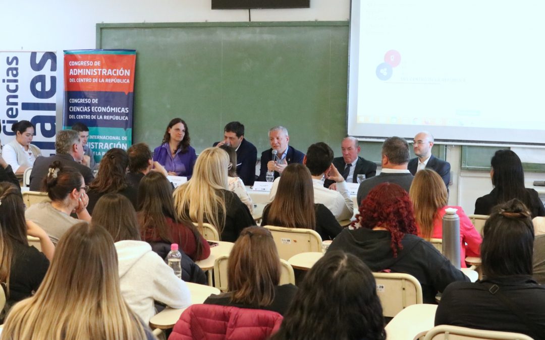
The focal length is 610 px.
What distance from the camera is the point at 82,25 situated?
8156 millimetres

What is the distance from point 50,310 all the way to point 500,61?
6274 millimetres

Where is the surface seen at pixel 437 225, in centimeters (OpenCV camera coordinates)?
(97, 32, 356)

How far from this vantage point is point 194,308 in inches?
81.0

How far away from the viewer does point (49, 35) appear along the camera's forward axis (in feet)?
27.1

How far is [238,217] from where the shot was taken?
416cm

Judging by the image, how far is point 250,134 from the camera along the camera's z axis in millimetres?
7707

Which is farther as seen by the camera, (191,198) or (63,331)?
(191,198)

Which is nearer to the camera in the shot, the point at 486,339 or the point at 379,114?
the point at 486,339

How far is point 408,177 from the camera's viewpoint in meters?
4.59

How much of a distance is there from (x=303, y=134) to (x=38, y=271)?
5141mm

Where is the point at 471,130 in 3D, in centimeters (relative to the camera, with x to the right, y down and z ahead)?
(228, -46, 698)

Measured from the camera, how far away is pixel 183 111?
26.0 feet

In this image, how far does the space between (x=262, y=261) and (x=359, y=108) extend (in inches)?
212

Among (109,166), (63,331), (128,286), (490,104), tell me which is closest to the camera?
(63,331)

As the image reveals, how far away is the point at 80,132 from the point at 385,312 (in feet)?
18.7

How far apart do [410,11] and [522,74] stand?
144 cm

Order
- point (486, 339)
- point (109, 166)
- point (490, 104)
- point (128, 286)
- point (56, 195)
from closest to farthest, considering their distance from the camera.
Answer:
point (486, 339)
point (128, 286)
point (56, 195)
point (109, 166)
point (490, 104)

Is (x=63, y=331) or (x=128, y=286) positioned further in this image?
(x=128, y=286)

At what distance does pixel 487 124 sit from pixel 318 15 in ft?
7.74

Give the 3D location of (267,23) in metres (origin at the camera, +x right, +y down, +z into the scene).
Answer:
(-0.07, -1.81, 7.50)

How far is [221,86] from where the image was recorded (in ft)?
25.4

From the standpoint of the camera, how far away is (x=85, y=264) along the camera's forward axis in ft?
5.51
